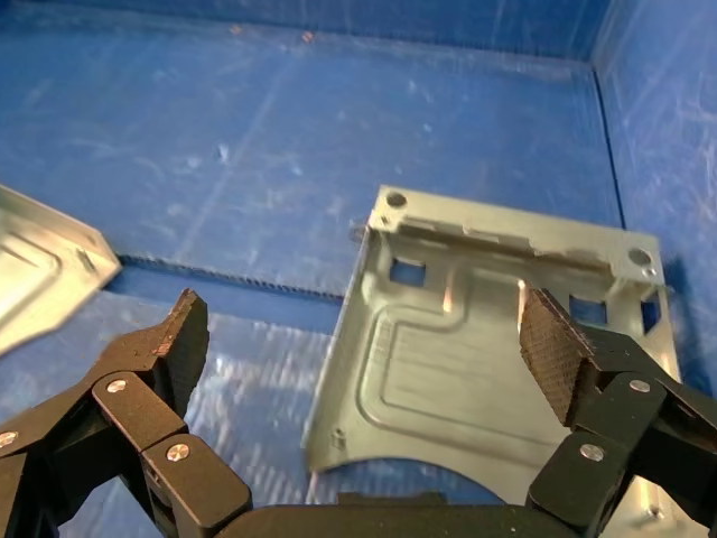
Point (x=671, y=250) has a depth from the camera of 0.22m.
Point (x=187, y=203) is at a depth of 0.25m.
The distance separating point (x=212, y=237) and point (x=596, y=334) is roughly 0.18m.
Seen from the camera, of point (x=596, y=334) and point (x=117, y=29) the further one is point (x=117, y=29).
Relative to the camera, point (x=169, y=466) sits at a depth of 0.08m.
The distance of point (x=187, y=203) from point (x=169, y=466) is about 0.20m.
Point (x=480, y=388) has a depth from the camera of 0.19m.
